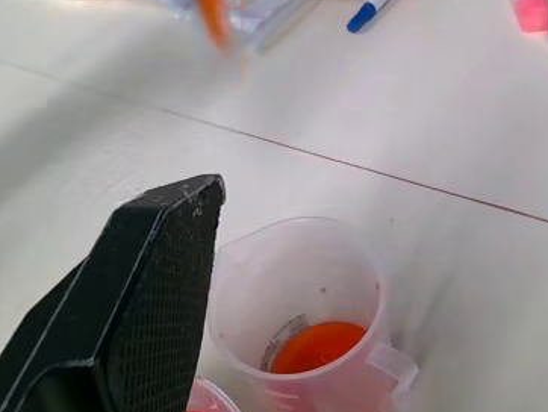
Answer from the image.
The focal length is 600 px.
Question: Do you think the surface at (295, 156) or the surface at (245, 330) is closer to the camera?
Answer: the surface at (245, 330)

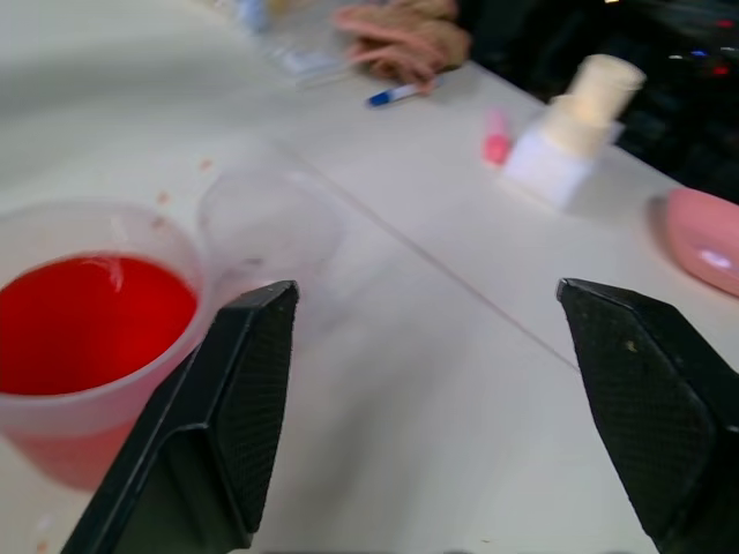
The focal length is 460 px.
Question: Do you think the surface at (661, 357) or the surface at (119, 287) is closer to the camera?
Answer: the surface at (661, 357)

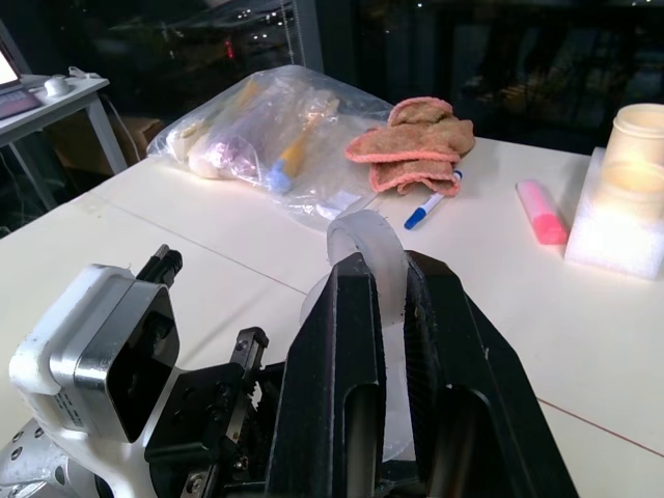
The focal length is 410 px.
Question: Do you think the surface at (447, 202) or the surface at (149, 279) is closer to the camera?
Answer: the surface at (149, 279)

